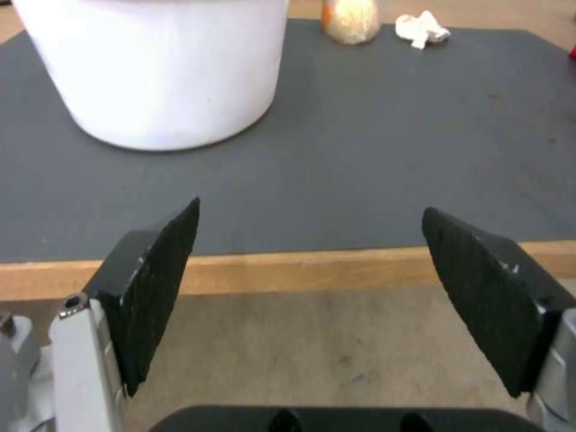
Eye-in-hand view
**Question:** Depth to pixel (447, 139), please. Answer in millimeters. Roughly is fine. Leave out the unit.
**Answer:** 263

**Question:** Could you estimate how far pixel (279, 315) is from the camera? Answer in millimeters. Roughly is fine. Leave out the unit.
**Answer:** 1071

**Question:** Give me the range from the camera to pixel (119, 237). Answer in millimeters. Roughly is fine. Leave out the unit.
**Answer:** 167

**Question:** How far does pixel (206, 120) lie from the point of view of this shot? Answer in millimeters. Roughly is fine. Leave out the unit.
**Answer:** 206

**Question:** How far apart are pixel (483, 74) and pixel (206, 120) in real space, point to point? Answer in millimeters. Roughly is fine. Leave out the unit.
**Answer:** 355

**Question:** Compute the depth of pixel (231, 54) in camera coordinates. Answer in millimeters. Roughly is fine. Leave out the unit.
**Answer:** 183

